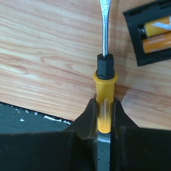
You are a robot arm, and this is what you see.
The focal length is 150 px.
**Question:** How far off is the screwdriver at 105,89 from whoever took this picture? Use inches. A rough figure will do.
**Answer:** 5

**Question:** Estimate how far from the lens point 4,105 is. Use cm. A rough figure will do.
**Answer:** 19

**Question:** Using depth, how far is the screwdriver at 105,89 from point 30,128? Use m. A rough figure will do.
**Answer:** 0.14

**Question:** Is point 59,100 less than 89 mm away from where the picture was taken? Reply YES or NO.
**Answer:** NO

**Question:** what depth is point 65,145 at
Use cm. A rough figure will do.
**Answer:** 4

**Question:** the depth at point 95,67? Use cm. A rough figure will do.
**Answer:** 13

